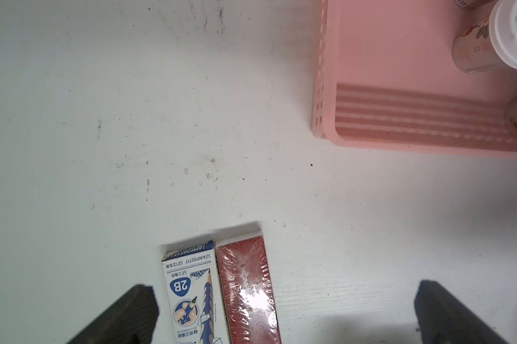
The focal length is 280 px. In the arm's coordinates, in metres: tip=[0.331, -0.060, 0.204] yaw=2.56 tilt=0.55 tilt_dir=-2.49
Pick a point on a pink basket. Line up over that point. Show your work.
Pink basket: at (395, 98)
Where the gripper would land: (251, 200)
Error right in the picture ≈ 0.164 m
Error up in the picture ≈ 0.105 m
Picture right, in the arm's axes = (cos(yaw), sin(yaw)) = (cos(2.56), sin(2.56)) = (-0.836, 0.549)
Picture up, in the arm's axes = (-sin(yaw), cos(yaw)) = (-0.549, -0.836)
Move = error right × picture right + error up × picture up = 0.164 × (-0.836, 0.549) + 0.105 × (-0.549, -0.836) = (-0.195, 0.002) m
New position = tip + move = (0.331, -0.060) + (-0.195, 0.002) = (0.136, -0.058) m
Distance to move = √((-0.195)² + 0.002²) = 0.195 m
Lined up before moving (within 0.02 m)? 0.195 ≥ 0.02, so no
